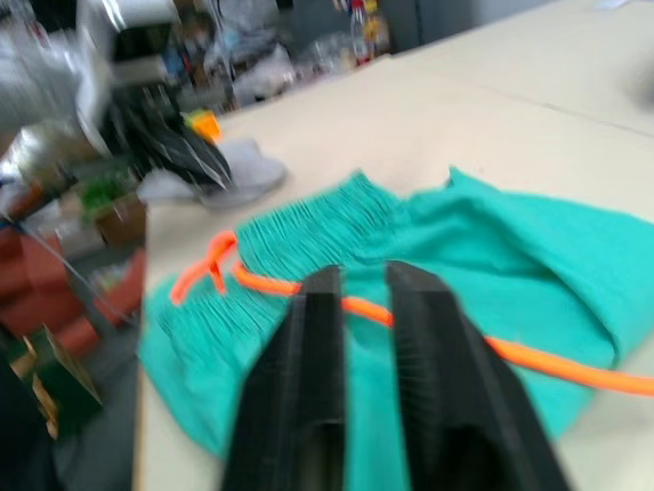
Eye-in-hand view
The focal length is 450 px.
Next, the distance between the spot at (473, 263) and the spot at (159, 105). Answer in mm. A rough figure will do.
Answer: Roughly 217 millimetres
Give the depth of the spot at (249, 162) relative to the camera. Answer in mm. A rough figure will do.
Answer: Roughly 474 millimetres
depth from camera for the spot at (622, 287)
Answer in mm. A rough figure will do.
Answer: Roughly 165 millimetres
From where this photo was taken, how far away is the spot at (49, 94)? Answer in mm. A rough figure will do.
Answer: Roughly 324 millimetres
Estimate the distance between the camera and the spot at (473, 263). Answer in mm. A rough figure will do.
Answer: Roughly 194 millimetres
